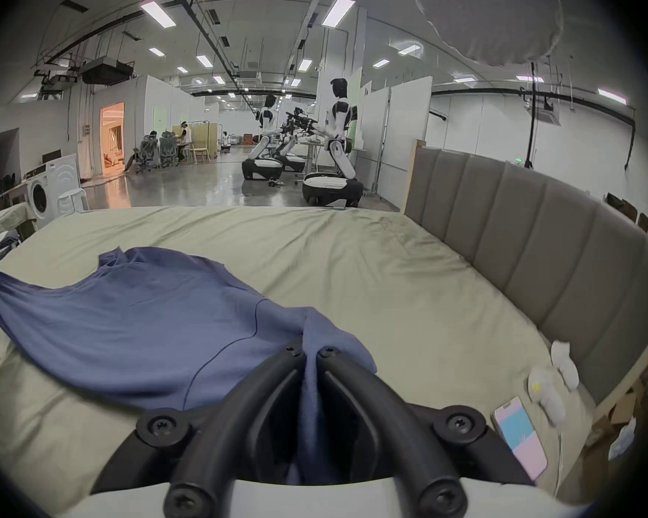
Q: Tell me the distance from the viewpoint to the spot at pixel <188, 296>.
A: It's 11.5 in away.
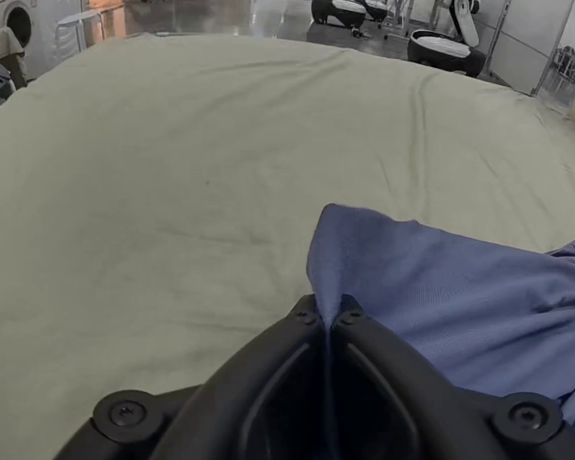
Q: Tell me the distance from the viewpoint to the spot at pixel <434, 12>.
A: It's 127.9 in away.
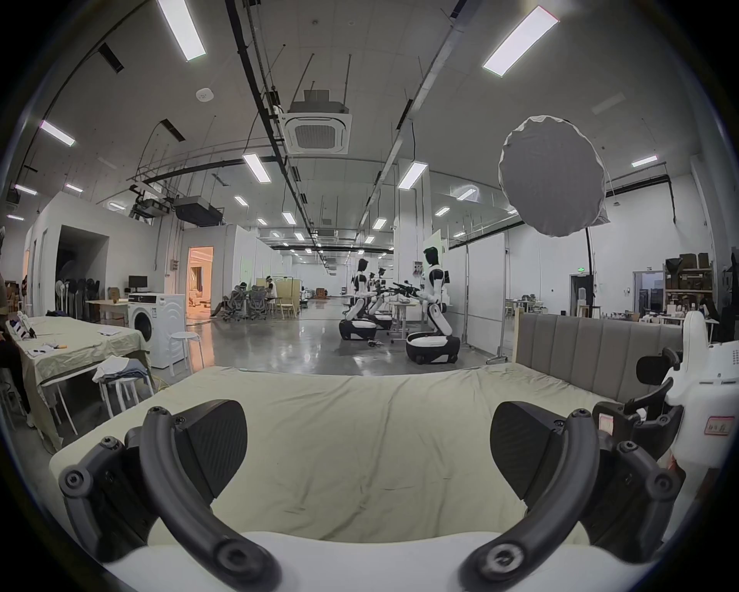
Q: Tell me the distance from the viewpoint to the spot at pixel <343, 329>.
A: It's 162.5 in away.
